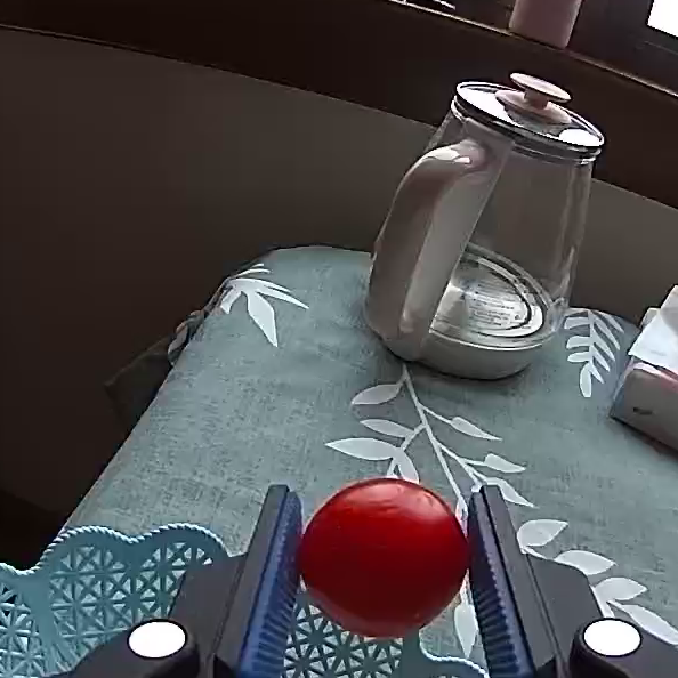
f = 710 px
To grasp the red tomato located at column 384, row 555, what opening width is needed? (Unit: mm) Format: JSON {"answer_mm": 28}
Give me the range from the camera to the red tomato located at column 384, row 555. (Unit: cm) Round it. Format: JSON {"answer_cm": 11}
